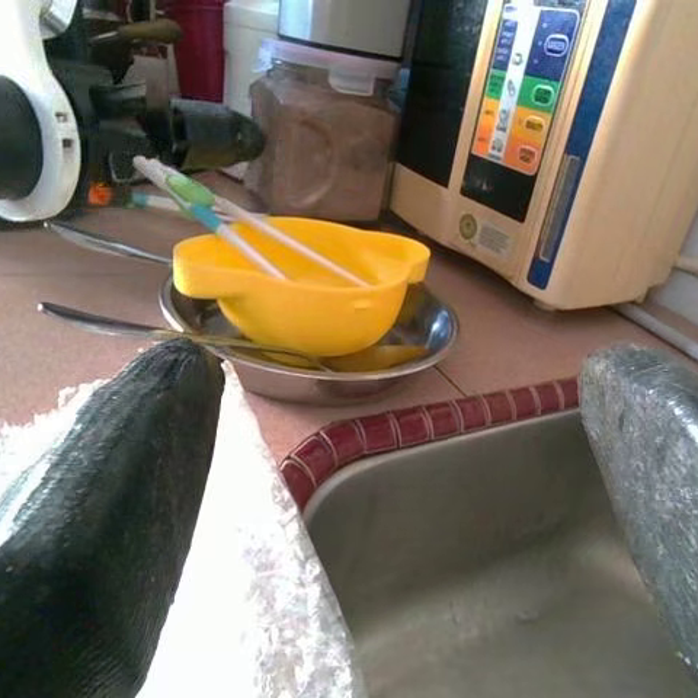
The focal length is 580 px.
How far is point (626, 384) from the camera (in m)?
0.084
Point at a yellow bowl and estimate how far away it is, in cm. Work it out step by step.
Position in the image: (314, 313)
Edges: (173, 259), (400, 304)
Size in the image = √((400 - 173)² + (304 - 259)²) = 231 px
Actual size ≈ 11.4 cm
Distance = focal length · actual size / size in the image = 580 · 11.4 / 231 = 28.6 cm
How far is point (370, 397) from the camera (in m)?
0.289
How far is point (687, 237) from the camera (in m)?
0.479
